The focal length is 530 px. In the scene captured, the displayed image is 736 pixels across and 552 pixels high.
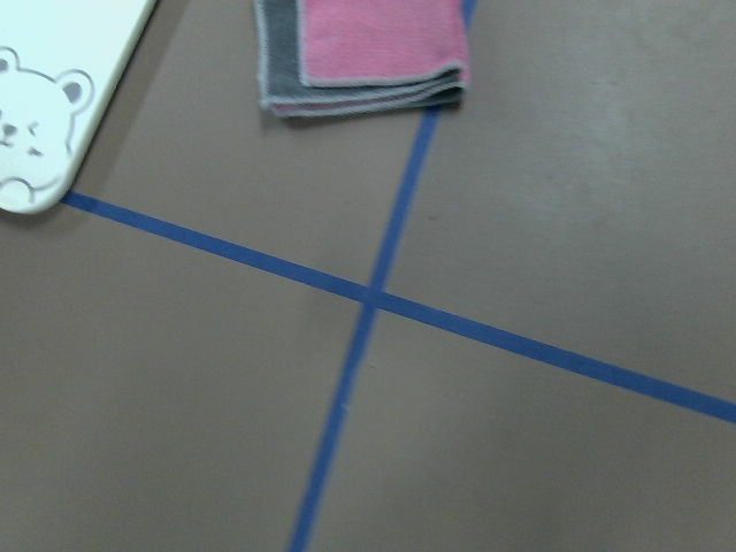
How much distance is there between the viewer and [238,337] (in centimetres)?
32.4

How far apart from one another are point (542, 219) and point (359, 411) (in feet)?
0.50

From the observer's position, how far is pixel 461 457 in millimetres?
288

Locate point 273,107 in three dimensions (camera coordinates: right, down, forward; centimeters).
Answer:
(-6.2, -10.9, 34.7)

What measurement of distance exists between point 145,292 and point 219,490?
13.1 centimetres

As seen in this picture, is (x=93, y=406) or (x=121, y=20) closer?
(x=93, y=406)

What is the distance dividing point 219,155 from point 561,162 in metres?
0.22

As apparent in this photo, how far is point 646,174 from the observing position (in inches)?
11.94

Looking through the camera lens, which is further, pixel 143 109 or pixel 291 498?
pixel 143 109

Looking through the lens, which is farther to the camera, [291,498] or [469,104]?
[469,104]

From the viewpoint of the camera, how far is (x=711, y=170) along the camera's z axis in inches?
11.72

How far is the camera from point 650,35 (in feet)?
1.05

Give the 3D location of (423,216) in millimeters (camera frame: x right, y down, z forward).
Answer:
(33, -35, 320)

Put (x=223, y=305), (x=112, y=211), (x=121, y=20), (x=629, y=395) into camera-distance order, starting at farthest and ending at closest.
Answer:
1. (x=121, y=20)
2. (x=112, y=211)
3. (x=223, y=305)
4. (x=629, y=395)

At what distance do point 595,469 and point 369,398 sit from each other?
12.4cm

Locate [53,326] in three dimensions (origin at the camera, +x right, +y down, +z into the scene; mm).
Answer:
(-207, 34, 347)

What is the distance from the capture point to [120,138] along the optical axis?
14.58 inches

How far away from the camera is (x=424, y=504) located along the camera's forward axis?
286mm

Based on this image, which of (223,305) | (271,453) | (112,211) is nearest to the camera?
(271,453)

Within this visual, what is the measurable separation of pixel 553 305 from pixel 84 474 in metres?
0.30

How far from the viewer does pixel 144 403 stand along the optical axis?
12.81 inches

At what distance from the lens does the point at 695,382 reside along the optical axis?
276 mm

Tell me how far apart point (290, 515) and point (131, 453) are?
0.10m
